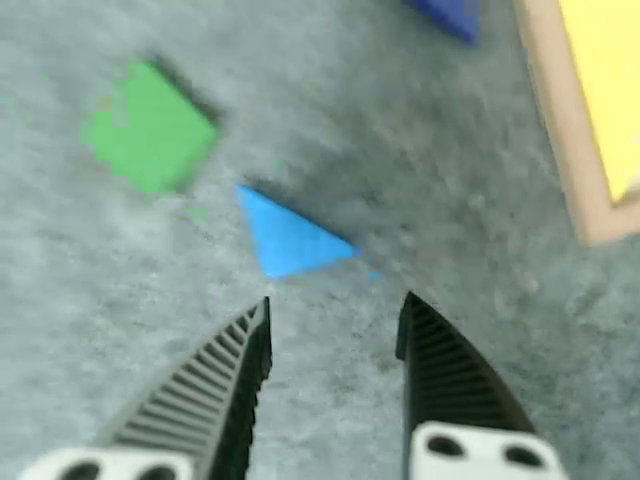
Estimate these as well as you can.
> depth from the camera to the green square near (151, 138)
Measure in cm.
14.9 centimeters
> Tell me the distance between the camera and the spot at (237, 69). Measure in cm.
15.4 centimeters
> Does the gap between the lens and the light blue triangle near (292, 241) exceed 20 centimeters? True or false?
False
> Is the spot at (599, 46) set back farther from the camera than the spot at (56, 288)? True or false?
False
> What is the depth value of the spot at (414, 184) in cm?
15.7 centimeters
